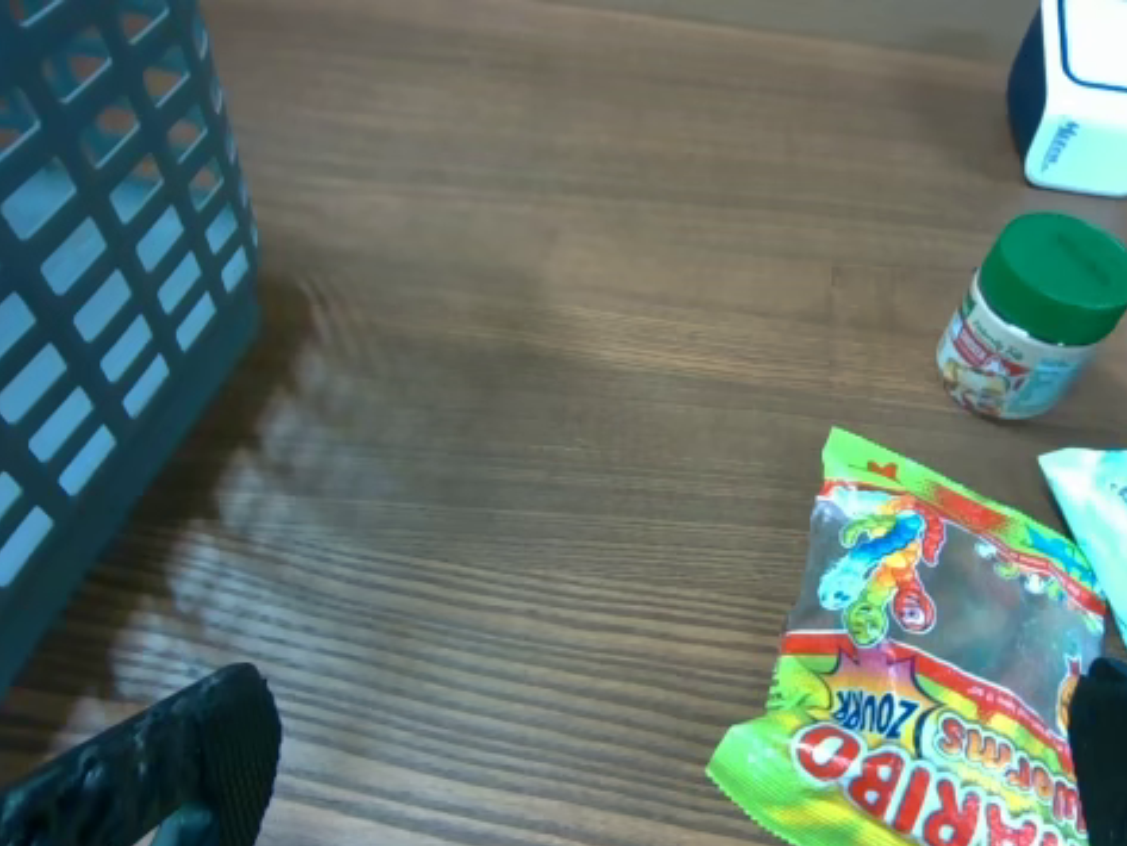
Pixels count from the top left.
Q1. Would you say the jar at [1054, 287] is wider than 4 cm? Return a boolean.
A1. true

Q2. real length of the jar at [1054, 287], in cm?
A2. approximately 10.1 cm

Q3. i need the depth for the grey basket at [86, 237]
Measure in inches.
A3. approximately 9.9 in

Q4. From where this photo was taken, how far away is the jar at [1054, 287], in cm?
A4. approximately 33.7 cm

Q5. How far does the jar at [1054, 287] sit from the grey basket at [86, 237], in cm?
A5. approximately 36.9 cm

